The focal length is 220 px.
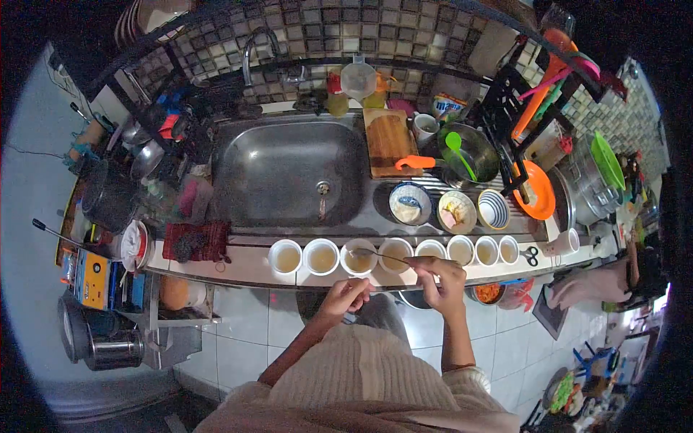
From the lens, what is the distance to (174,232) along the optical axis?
50.3 centimetres

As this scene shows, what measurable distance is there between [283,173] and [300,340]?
0.555 meters

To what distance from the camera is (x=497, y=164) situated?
52.3 centimetres

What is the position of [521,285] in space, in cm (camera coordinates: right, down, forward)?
(125.1, 42.5, 108.2)

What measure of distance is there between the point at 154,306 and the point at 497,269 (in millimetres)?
1232

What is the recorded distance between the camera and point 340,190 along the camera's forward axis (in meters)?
0.722

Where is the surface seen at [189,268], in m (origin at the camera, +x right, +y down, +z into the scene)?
(-0.436, 0.134, 0.536)

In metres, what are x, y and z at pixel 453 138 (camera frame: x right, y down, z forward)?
(0.345, -0.252, 0.563)

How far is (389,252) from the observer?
0.428 metres

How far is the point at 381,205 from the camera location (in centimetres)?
55.9

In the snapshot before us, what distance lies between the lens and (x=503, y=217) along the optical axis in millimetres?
483

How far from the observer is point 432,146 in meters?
0.582

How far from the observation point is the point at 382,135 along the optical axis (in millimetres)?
562

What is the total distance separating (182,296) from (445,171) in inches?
53.22

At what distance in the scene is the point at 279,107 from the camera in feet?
2.185

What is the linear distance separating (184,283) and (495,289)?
190.8 centimetres
